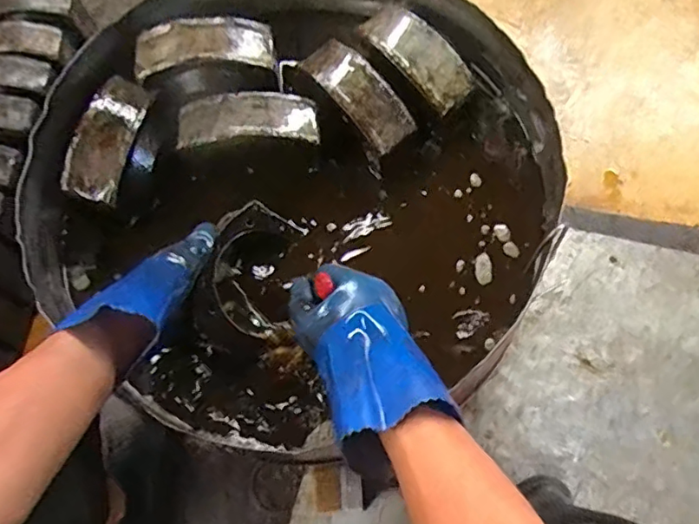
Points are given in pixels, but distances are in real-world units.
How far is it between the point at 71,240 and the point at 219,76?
25.7 cm

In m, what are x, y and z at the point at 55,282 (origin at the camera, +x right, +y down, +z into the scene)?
(-0.338, 0.027, 0.675)

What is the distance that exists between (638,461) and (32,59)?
122.9 centimetres

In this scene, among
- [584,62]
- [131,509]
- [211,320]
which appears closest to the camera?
[211,320]

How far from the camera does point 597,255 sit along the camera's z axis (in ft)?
3.172

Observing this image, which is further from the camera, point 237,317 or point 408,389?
point 237,317

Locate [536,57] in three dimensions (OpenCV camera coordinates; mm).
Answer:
(382, -409, 1188)

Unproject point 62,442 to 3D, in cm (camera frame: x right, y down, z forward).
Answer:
(-21.5, 13.6, 42.6)

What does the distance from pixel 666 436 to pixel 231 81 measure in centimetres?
82.4

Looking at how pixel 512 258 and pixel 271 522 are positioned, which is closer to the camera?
pixel 512 258

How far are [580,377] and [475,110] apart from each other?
47.0 cm

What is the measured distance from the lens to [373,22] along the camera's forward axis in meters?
0.711

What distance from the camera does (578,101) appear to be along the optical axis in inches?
45.11

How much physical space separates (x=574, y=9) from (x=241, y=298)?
102.3 centimetres

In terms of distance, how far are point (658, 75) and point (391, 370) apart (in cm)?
106.1

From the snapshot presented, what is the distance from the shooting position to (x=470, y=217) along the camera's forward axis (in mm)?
672

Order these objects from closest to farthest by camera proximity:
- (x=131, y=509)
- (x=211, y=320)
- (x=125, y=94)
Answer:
(x=211, y=320) < (x=125, y=94) < (x=131, y=509)

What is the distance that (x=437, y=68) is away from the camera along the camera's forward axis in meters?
0.662

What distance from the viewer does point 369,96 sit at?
2.158 ft

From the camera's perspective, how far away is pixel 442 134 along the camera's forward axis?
708mm

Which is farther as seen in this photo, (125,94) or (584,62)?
(584,62)

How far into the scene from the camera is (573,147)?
3.639ft

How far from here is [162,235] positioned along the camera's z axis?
72.7cm
